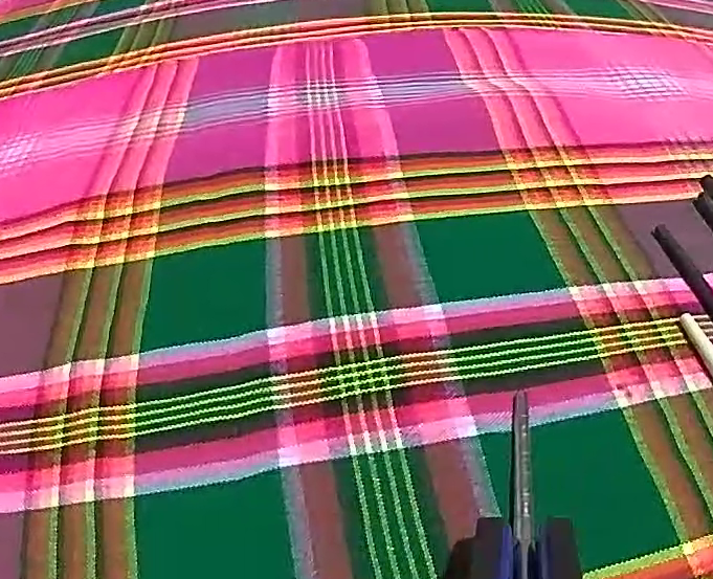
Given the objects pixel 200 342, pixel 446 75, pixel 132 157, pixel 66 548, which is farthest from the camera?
pixel 446 75

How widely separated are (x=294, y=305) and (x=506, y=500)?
7.5 cm

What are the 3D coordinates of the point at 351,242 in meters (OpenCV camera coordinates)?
(-0.002, -0.013, 0.186)

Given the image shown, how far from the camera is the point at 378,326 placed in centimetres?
16.3

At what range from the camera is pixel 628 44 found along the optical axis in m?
0.291

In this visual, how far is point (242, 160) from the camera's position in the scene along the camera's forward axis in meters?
0.216

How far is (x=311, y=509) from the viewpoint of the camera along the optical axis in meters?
0.129

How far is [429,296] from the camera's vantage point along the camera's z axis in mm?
170

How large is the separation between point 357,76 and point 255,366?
0.148 m

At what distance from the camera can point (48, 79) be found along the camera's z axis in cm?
28.5

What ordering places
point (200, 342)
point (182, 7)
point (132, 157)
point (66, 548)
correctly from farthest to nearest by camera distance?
point (182, 7) > point (132, 157) > point (200, 342) > point (66, 548)

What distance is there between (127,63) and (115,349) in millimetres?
183

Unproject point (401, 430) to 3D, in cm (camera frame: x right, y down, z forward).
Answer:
(1.0, 3.1, 14.1)

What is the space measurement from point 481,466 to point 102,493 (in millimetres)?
86

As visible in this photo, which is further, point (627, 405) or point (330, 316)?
point (330, 316)

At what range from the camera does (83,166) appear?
22.2 cm

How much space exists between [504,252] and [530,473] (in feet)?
0.235

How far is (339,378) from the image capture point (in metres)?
0.152

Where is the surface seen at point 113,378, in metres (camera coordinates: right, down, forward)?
(-0.063, 0.020, 0.155)

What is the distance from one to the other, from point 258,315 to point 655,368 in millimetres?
104

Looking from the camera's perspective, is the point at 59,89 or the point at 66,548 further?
the point at 59,89

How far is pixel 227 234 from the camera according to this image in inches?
7.51

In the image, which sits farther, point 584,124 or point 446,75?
point 446,75
